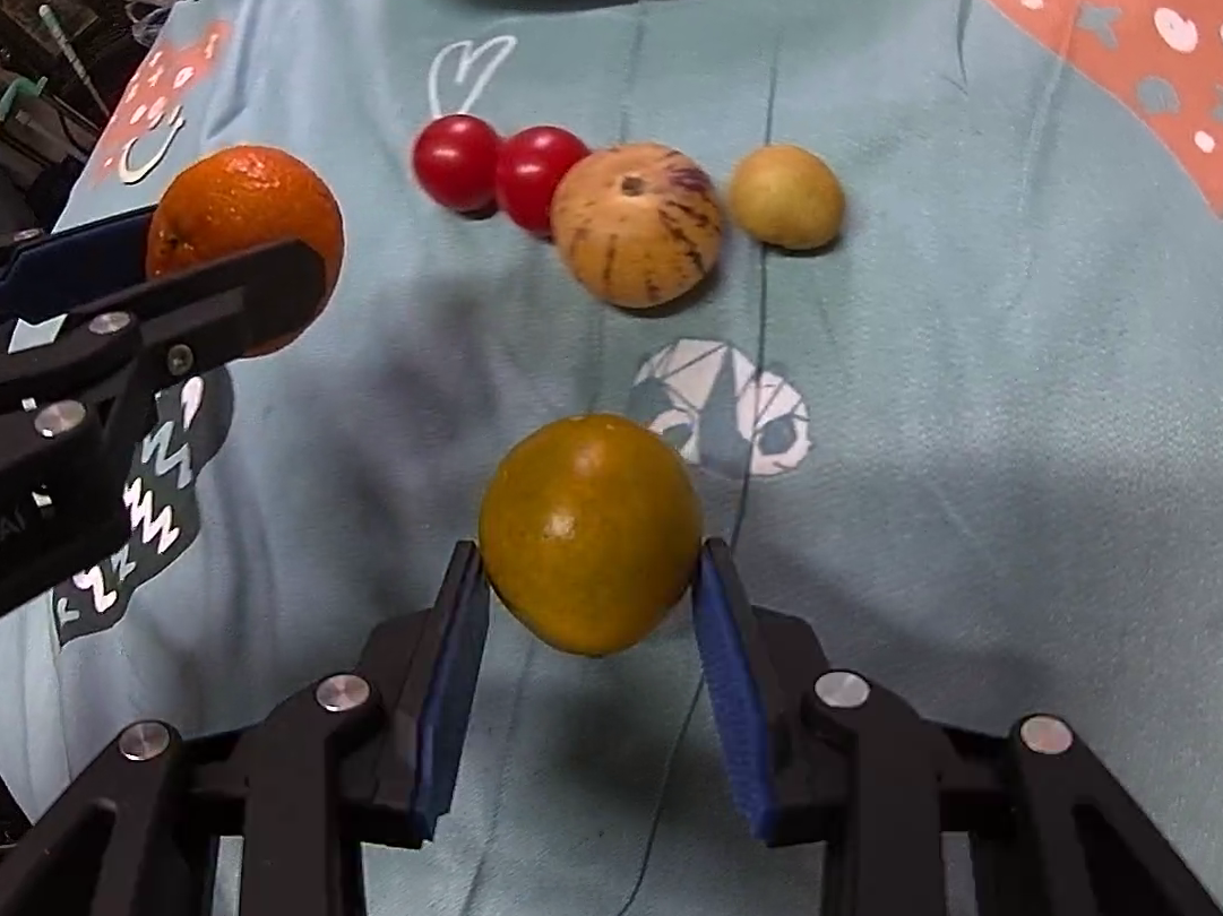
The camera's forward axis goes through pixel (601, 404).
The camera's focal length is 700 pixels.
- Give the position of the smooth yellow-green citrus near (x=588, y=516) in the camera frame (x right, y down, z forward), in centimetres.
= (-0.1, 2.0, 10.4)
